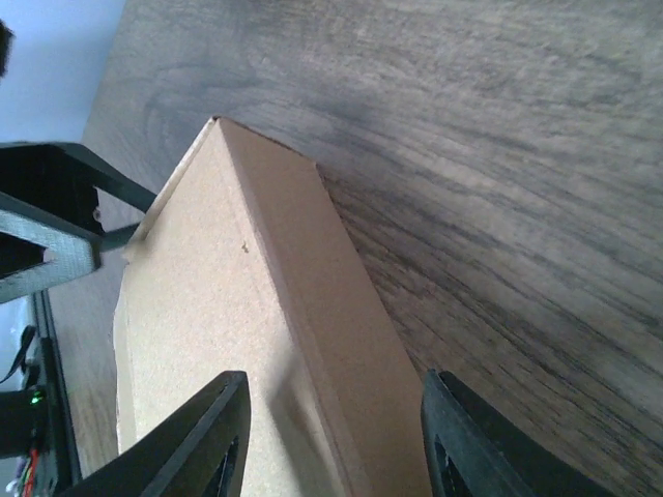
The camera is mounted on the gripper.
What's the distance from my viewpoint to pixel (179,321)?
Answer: 5.5in.
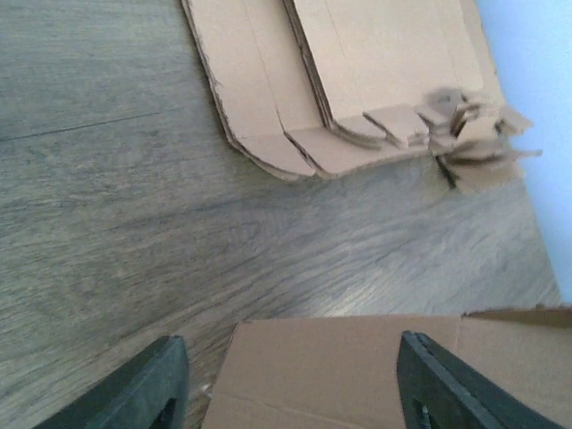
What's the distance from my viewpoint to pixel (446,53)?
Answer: 20.6in.
